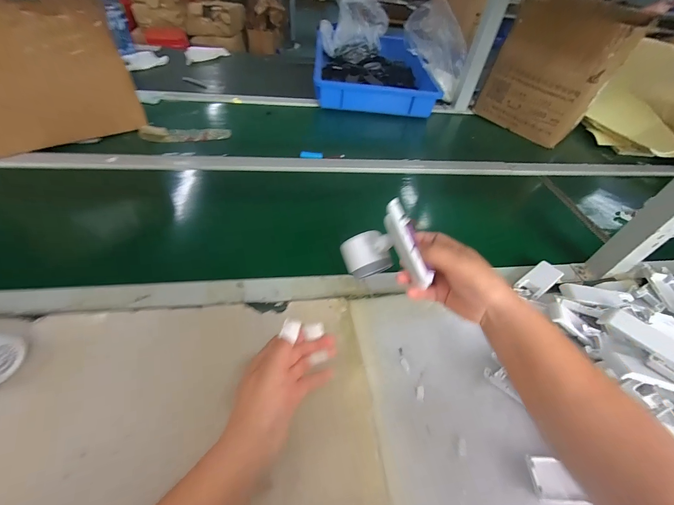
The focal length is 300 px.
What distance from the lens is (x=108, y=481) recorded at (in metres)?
0.306

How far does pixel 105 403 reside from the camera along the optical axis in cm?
34.9

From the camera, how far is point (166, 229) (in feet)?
2.969

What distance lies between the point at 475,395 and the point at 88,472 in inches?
16.75

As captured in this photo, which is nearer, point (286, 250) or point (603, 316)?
point (603, 316)

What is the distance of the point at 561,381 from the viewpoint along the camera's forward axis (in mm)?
262

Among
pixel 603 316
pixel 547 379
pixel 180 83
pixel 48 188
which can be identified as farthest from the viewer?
pixel 180 83

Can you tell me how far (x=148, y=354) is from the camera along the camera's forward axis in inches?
15.43

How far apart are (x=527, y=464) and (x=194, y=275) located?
36.53 inches

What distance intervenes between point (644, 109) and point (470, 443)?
3.607ft

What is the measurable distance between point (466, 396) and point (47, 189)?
898 mm

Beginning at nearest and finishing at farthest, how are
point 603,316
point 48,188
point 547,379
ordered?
1. point 547,379
2. point 603,316
3. point 48,188

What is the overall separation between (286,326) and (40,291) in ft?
1.200

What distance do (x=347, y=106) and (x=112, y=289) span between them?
2.444 feet

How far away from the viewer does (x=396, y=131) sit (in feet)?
3.235

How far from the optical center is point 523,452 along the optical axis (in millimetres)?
335

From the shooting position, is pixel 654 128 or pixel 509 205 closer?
pixel 509 205

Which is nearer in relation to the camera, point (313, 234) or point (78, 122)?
point (78, 122)

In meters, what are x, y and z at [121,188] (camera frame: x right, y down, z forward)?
(-0.549, -0.165, 0.777)

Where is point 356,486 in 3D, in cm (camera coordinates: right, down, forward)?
(2.0, 23.9, 31.2)

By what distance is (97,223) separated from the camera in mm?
748

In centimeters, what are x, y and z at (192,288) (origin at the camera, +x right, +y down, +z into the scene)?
(-21.2, 5.3, 44.6)

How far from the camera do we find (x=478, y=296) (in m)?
0.305
